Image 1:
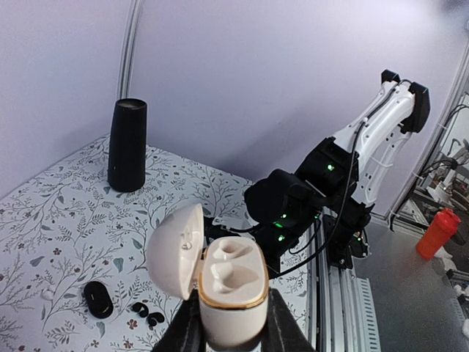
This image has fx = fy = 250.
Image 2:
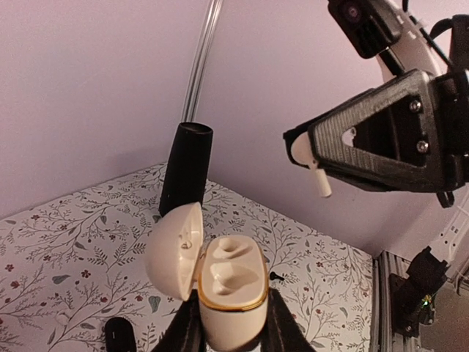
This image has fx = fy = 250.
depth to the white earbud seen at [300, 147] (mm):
112
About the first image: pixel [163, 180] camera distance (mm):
657
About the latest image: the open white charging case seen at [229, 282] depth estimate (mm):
76
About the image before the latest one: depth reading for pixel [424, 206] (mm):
979
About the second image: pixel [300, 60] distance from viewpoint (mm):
617
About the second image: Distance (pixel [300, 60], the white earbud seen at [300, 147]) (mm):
603
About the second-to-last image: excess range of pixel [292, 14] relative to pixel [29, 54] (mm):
204
